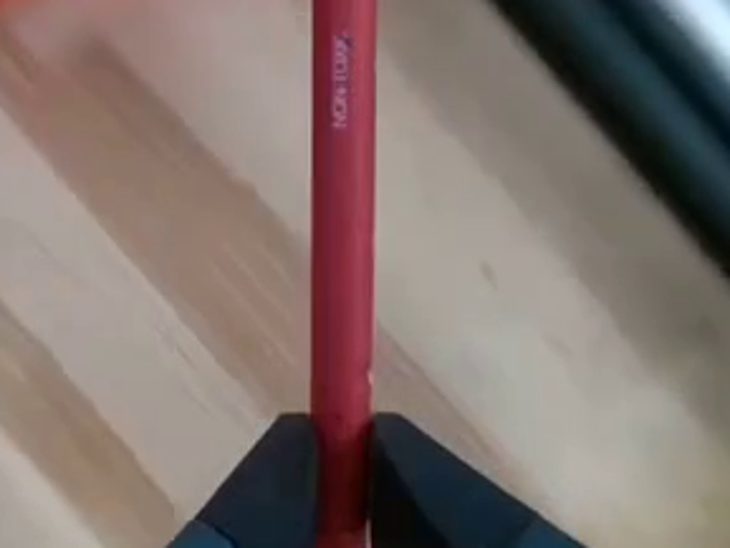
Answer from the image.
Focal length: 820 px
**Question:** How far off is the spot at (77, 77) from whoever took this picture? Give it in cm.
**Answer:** 16.9 cm.

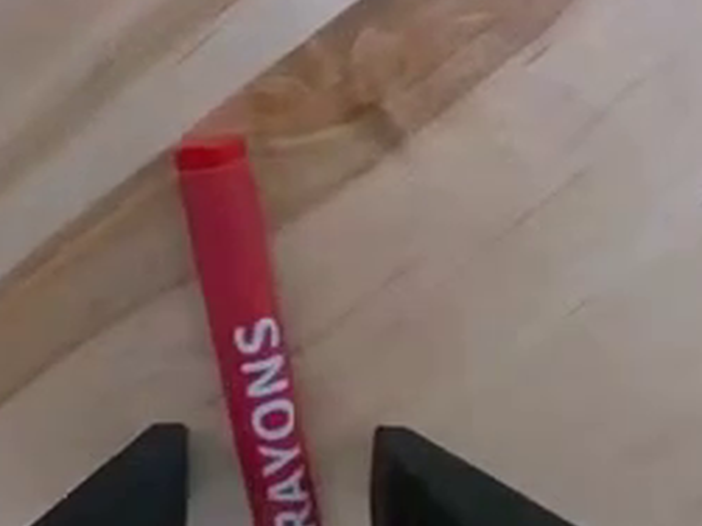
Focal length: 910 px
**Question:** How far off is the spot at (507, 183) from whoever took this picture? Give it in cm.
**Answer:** 10.6 cm.

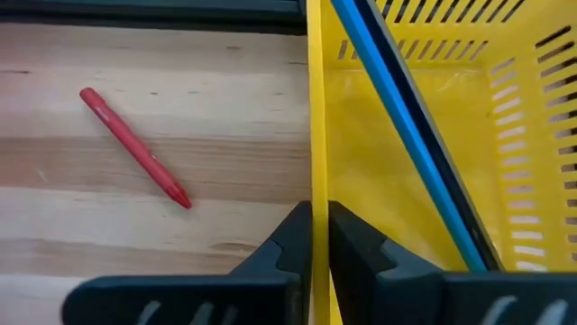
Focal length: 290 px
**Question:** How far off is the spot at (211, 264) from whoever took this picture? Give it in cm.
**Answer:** 14.8 cm.

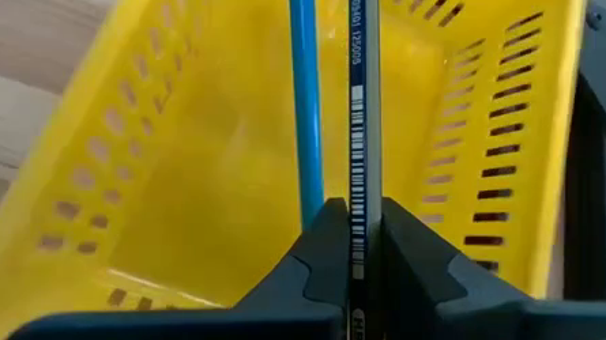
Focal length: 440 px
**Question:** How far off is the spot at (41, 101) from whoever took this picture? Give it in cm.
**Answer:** 13.3 cm.

